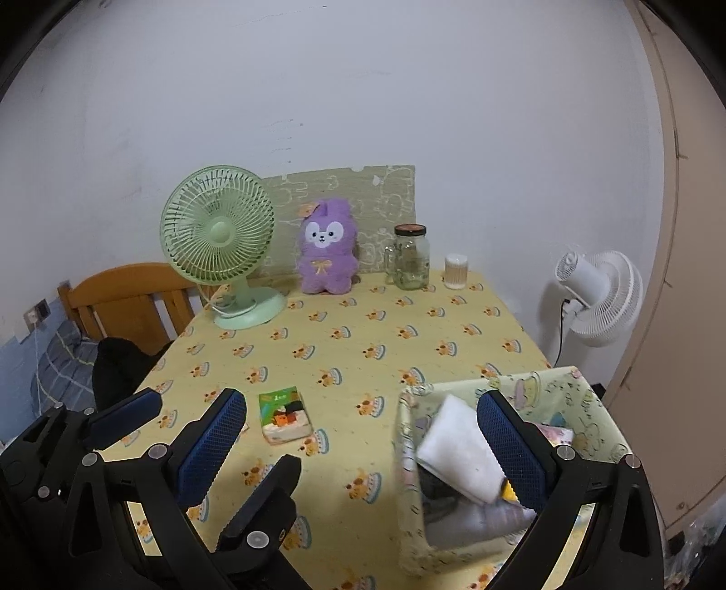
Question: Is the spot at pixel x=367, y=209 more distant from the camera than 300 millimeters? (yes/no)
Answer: Yes.

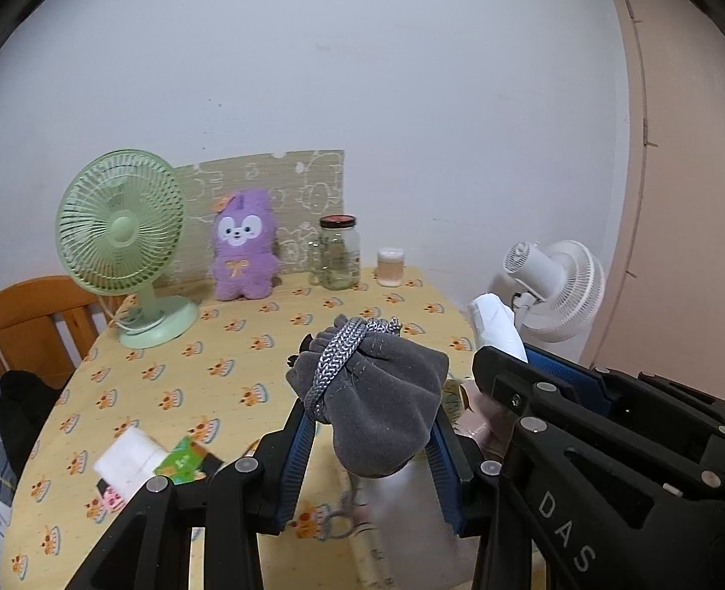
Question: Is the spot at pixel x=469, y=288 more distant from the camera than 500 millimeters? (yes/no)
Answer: Yes.

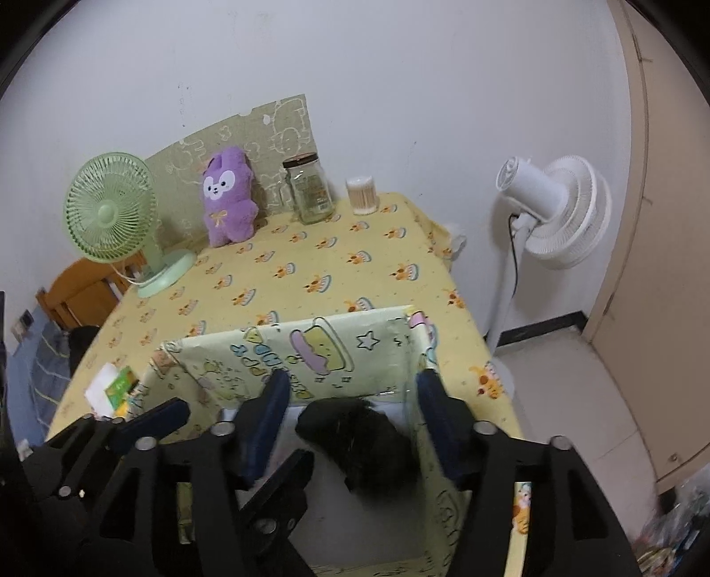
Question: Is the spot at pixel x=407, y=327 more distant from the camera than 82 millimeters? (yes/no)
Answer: Yes.

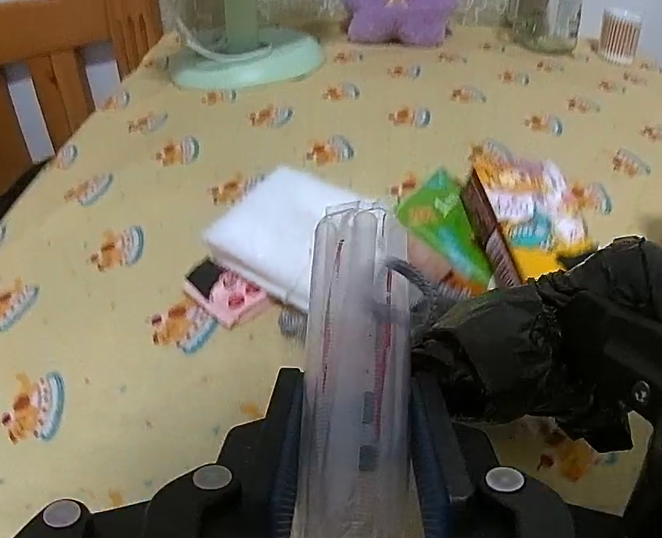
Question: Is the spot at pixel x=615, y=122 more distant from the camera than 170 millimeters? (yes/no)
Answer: Yes.

